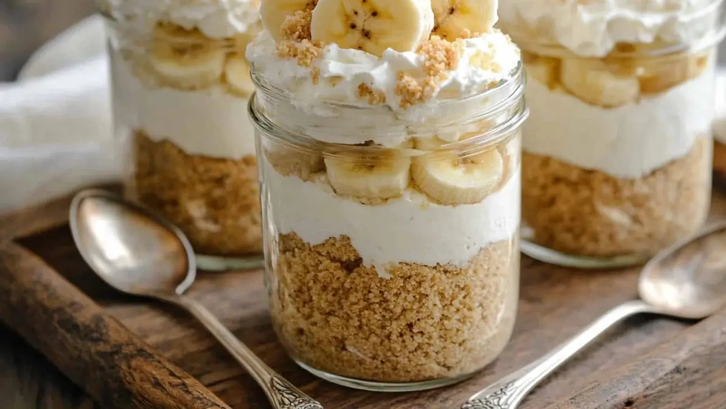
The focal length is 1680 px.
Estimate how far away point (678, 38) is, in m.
0.547
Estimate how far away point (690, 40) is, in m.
0.552
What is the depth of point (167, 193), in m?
0.577
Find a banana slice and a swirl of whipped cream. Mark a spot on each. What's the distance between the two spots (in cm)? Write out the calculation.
Banana slice: at (373, 7), depth ≈ 46.0 cm
Swirl of whipped cream: at (599, 13), depth ≈ 53.9 cm
Difference across the image ≈ 7.0 cm
Depth difference = 53.9 − 46.0 = 7.9 cm
Straight-line distance = √(difference across the image² + depth difference²) = √(7.0² + 7.9²) = 10.6 cm
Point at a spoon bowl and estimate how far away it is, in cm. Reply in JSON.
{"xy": [710, 268], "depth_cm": 56.1}
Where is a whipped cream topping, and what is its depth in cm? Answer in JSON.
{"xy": [384, 81], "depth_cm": 45.8}
